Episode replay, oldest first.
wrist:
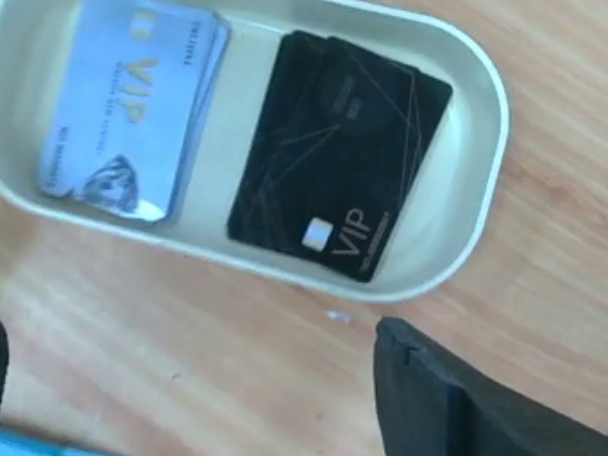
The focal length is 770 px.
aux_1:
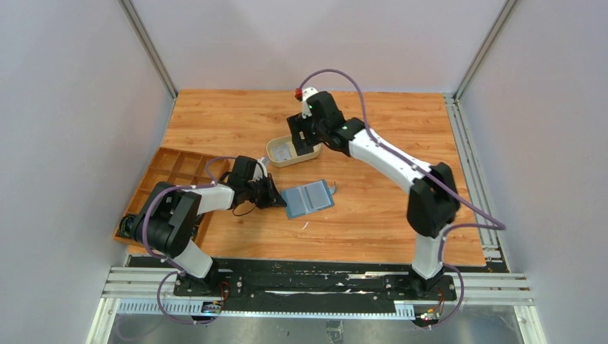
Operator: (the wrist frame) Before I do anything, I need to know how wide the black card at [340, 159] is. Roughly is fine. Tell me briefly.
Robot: Somewhere near 7 centimeters.
